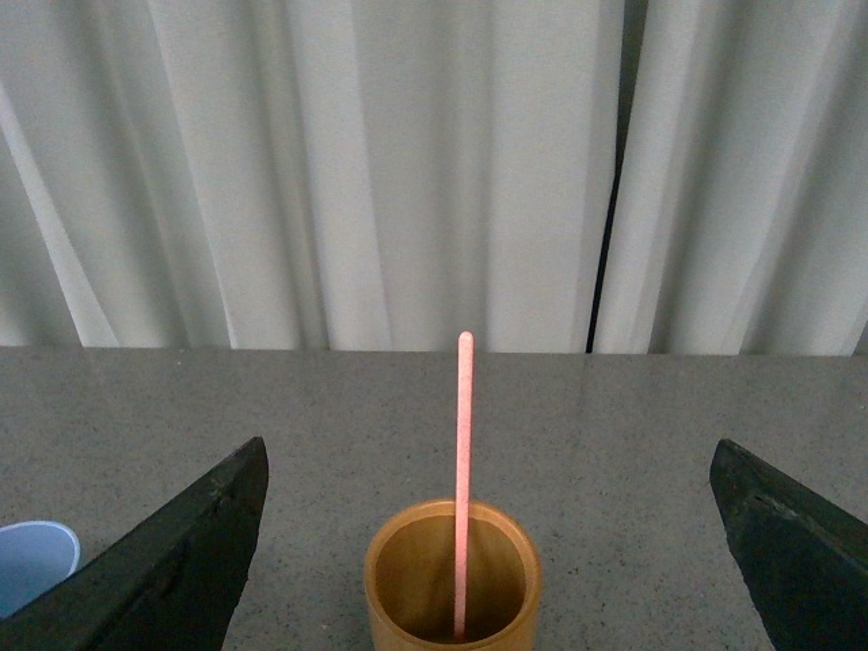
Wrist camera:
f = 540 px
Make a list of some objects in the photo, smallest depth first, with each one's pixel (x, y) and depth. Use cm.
- pink stick: [465, 342], 26.4 cm
- brown cup: [410, 563], 28.5 cm
- blue cup: [37, 556], 29.5 cm
- gray curtain: [678, 176], 54.8 cm

